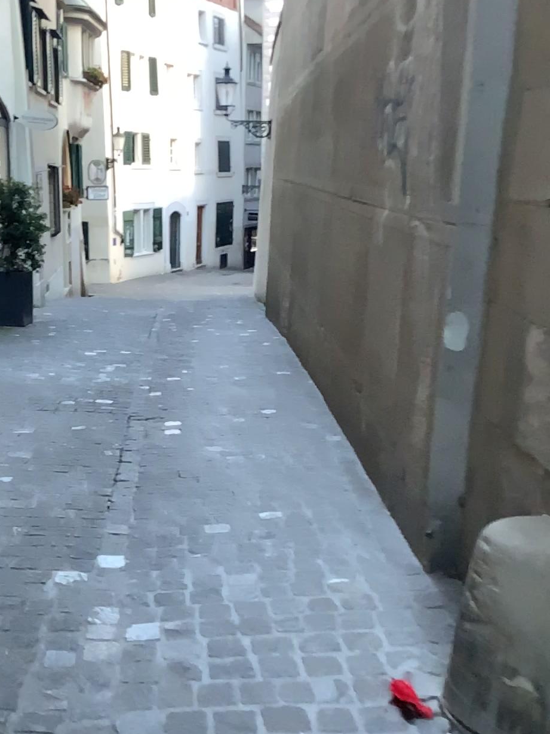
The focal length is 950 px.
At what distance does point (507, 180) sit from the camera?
2.81 meters

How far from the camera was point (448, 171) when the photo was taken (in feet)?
9.94

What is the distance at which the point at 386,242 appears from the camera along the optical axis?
13.7ft

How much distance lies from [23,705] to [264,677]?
2.03 feet

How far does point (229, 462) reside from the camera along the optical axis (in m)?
4.56

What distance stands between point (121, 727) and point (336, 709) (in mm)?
523

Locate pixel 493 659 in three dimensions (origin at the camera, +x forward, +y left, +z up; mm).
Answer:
(2194, -496, -666)

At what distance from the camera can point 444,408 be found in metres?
3.05

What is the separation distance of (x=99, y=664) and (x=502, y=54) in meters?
2.06

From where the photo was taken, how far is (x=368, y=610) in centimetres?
287

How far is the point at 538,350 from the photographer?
247 centimetres

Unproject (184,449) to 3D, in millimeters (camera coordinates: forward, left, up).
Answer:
(4810, 460, -417)

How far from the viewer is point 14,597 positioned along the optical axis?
291 centimetres

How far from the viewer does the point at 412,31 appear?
3.44 m

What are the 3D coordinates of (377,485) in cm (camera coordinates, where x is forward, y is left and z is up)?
(407, -43, -50)
